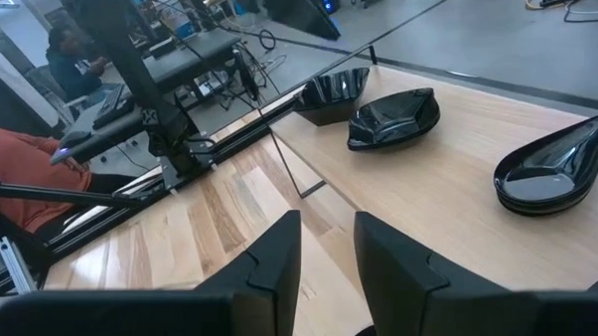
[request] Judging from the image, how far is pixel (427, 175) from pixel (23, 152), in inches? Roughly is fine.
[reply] 59 inches.
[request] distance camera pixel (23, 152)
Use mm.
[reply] 1221 millimetres.
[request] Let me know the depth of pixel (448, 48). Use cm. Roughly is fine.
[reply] 277 centimetres.
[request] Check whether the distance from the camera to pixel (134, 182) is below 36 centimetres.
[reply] No.
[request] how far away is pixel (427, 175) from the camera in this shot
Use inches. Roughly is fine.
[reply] 11 inches.
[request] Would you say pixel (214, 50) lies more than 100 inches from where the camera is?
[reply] No.
